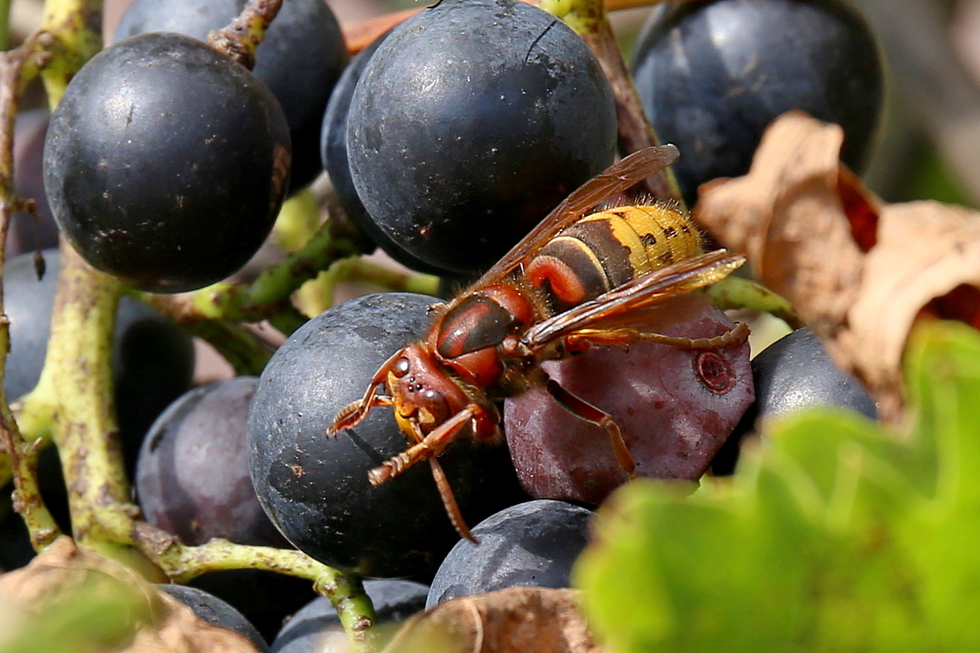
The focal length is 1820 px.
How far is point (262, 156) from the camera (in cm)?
12.7
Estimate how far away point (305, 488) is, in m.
0.118
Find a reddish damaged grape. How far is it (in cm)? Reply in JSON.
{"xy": [643, 409], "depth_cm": 11.8}
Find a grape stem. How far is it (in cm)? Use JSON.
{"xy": [264, 561], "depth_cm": 12.4}
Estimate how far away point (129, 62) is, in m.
0.126
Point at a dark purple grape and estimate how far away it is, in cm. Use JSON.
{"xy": [342, 462], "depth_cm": 11.7}
